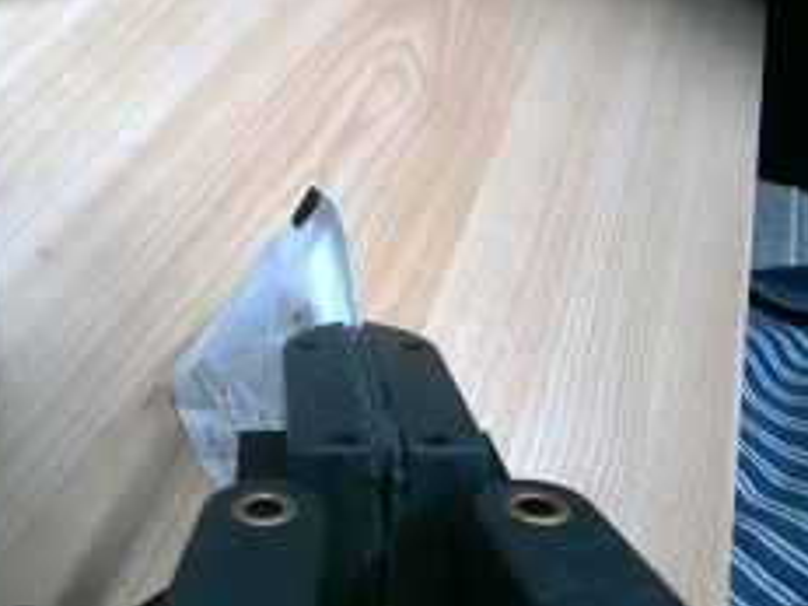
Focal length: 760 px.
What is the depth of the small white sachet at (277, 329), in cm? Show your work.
Actual span ≈ 4.5 cm
Endpoints: (193, 444), (344, 238)
Apparent span = √((344 - 193)² + (444 - 238)²) = 255 px
Depth = focal length · actual span / apparent span = 760 · 4.5 / 255 = 13.4 cm
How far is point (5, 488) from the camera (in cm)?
13.1
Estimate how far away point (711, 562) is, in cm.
16.5
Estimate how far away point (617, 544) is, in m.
0.072
